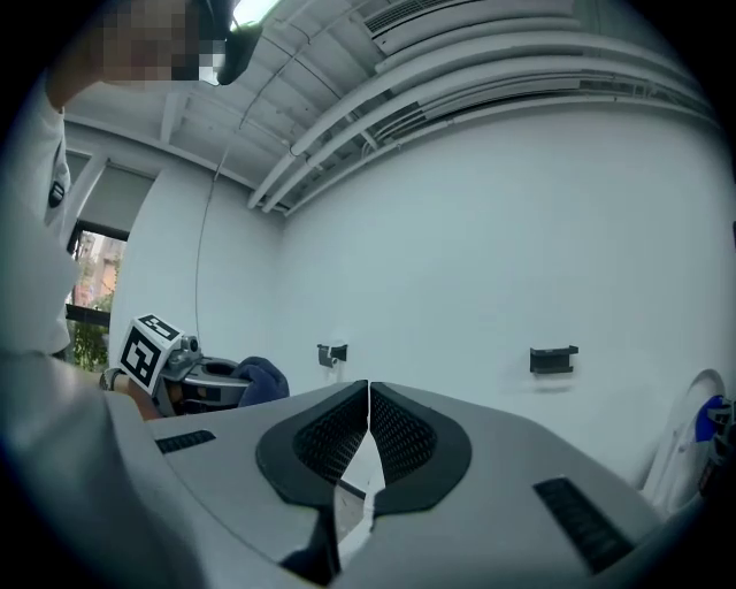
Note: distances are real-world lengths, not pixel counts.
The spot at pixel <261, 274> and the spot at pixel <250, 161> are 4 feet apart.
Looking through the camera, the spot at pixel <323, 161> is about 5 feet away.
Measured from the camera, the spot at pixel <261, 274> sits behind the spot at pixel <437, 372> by 3 feet.
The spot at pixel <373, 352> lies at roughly 3 feet from the camera.
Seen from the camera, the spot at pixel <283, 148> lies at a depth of 4 feet.
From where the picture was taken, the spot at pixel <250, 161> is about 4 feet away.
